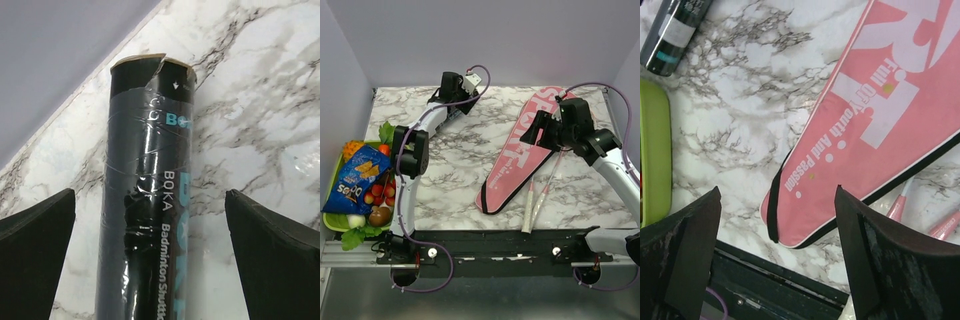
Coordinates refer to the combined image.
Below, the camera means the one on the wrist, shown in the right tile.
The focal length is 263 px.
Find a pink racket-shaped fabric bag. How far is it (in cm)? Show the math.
Pixel: (892, 100)
Edges: (824, 87), (945, 152)
Size in the image = √((945 - 824)² + (152 - 87)²) = 137 px
Actual size ≈ 17.0 cm
Depth = focal length × actual size / size in the image = 263 × 17.0 / 137 = 32.6 cm
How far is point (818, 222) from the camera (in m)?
0.373
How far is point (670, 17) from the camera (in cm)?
44.8
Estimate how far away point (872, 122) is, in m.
0.316
